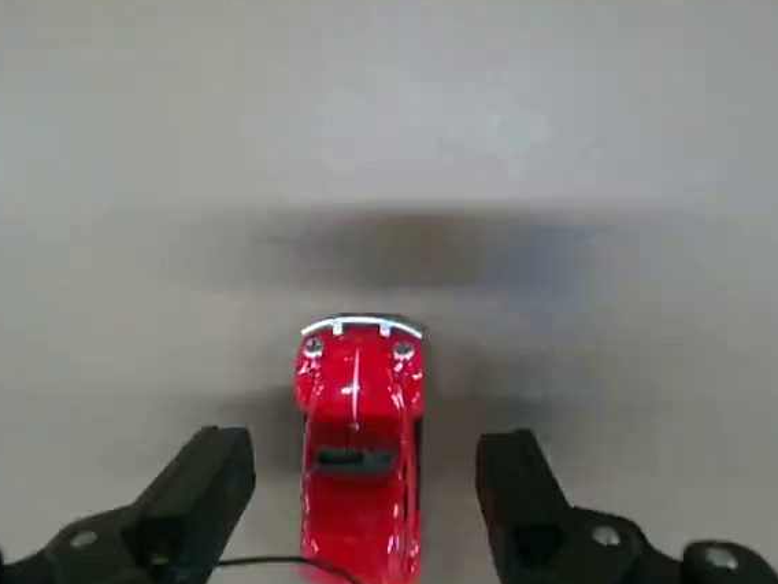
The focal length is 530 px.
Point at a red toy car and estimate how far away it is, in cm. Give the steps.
Pixel: (360, 361)
Edge pixels: (304, 452), (419, 455)
Apparent size = √((419 − 304)² + (455 − 452)²) = 115 px
True size ≈ 3.7 cm
Depth = focal length × true size / apparent size = 530 × 3.7 / 115 = 17.1 cm
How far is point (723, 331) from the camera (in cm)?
18.3
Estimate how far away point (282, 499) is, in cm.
20.2
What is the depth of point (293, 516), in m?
0.203
